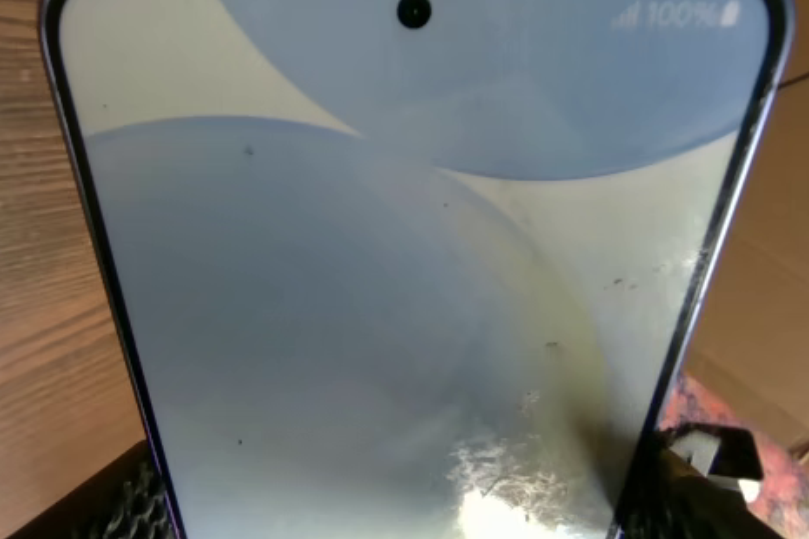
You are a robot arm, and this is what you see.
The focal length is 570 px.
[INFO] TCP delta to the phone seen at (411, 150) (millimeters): 5 right; 57 up; 10 back
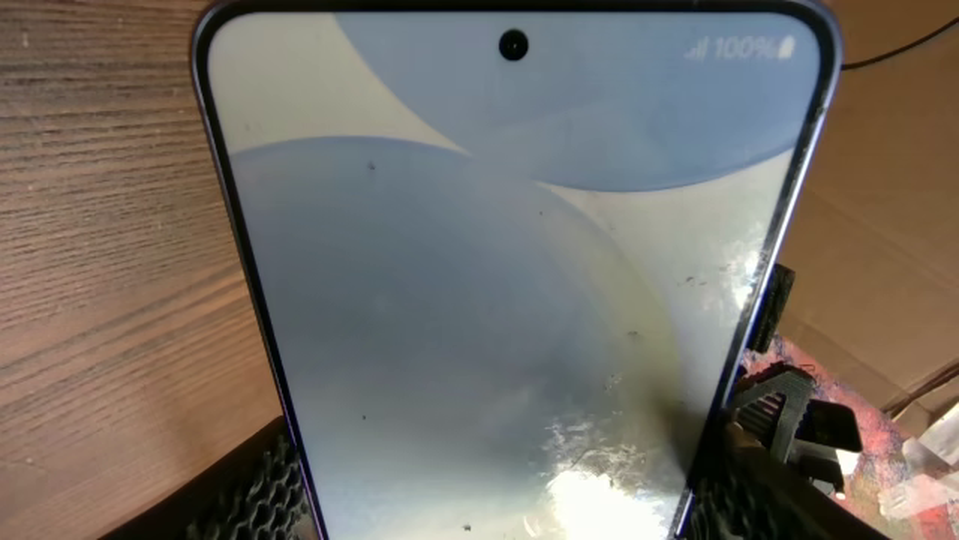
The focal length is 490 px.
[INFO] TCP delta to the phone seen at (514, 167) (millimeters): 5 right; 56 up; 8 back
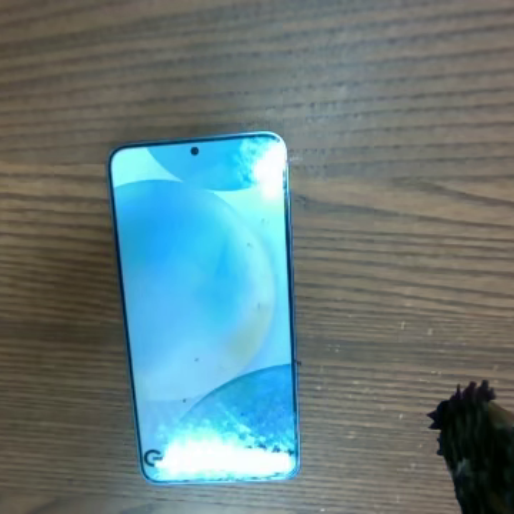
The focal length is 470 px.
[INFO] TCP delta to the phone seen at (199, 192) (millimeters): 3 right; 11 up; 118 forward
